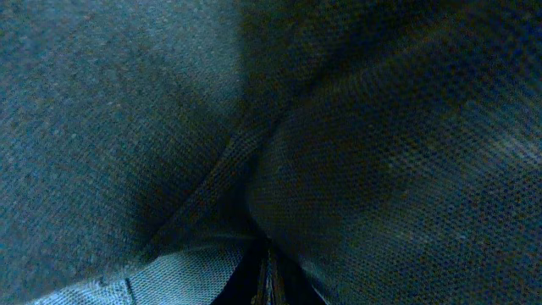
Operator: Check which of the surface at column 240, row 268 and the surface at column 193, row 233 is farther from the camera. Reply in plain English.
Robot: The surface at column 193, row 233, it's more distant.
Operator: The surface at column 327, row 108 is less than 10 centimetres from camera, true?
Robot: Yes
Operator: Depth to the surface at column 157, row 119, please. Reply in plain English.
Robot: The depth is 9.2 centimetres.
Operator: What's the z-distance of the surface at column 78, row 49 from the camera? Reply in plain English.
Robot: 8.6 centimetres.
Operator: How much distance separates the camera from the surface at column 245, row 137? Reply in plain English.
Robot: That's 9.7 centimetres.
